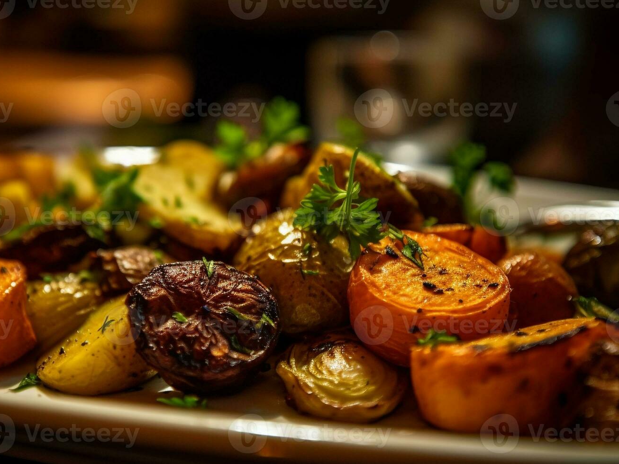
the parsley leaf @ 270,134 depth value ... 0.298 m.
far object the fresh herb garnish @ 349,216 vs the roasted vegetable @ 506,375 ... The fresh herb garnish.
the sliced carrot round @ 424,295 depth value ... 0.193 m.
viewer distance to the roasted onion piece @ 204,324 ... 0.190 m.
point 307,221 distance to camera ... 0.214 m.
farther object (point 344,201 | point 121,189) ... Point 121,189.
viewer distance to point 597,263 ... 0.232 m.
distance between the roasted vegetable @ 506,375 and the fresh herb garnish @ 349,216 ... 0.056 m.
